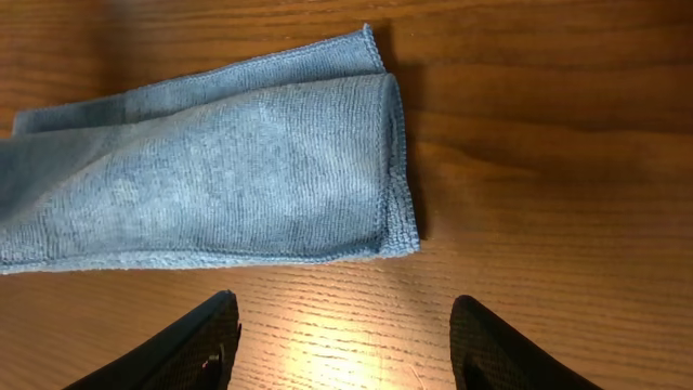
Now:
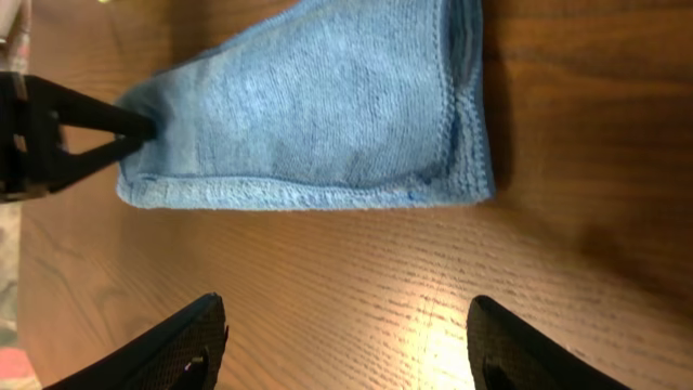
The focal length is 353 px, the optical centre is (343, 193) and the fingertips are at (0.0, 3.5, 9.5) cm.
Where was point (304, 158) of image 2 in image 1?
[232, 228]
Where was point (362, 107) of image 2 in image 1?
[298, 182]
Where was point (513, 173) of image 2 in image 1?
[430, 227]
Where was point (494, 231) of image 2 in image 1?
[421, 272]
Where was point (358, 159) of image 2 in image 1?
[298, 228]
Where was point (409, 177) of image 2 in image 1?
[358, 247]
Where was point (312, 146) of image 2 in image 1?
[240, 216]
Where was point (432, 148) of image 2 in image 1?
[371, 221]
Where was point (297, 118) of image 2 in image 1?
[216, 188]
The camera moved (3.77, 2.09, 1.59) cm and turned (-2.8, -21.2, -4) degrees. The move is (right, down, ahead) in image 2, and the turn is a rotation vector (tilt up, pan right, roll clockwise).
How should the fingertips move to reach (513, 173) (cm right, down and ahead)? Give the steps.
Same point in image 1: (430, 227)
Lens distortion: small
Without the rotation = (430, 227) rotated by (2.8, 21.2, 4) degrees = (587, 226)
Disparity in x = 587 - 513 = 74 px
Pixels from centre = 587 - 343 = 244 px
Depth = (focal length * move right - pixels from centre * move ahead) / disparity = (353 * 3.77 - 244 * 1.59) / 74 = (1330.81 - 387.96) / 74 = 942.85 / 74 = 12.7 cm
Right of the camera = (x - centre x) * depth / focal length = (513 - 343) * 12.7 / 353 = 6.1 cm
Down from the camera = (y - centre y) * depth / focal length = (173 - 193) * 12.7 / 353 = -0.7 cm
From the fingertips = (right, down, depth) - fingertips = (6.1, -0.7, 12.7) - (0.0, 3.5, 9.5) = (6.1, -4.2, 3.2) cm
Between the fingers? no
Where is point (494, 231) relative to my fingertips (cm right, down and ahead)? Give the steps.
Same point in image 1: (421, 272)
Lens distortion: small
Without the rotation = (421, 272) rotated by (2.8, 21.2, 4) degrees = (569, 277)
Disparity in x = 569 - 494 = 75 px
Pixels from centre = 569 - 343 = 226 px
Depth = (focal length * move right - pixels from centre * move ahead) / disparity = (353 * 3.77 - 226 * 1.59) / 75 = (1330.81 - 359.34) / 75 = 971.47 / 75 = 13.0 cm
Right of the camera = (x - centre x) * depth / focal length = (494 - 343) * 13.0 / 353 = 5.6 cm
Down from the camera = (y - centre y) * depth / focal length = (231 - 193) * 13.0 / 353 = 1.4 cm
From the fingertips = (right, down, depth) - fingertips = (5.6, 1.4, 13.0) - (0.0, 3.5, 9.5) = (5.6, -2.1, 3.5) cm
Between the fingers? no
